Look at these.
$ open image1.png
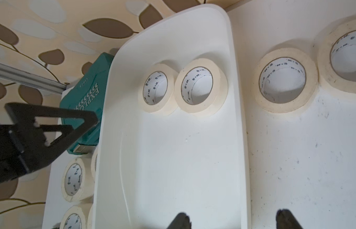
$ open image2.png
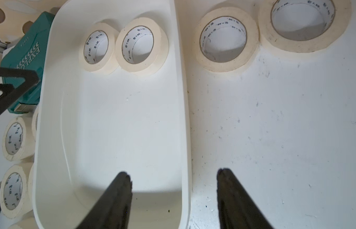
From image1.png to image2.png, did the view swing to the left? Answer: no
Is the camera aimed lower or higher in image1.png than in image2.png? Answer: higher
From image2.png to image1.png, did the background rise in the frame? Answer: no
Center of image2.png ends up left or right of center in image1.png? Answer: right
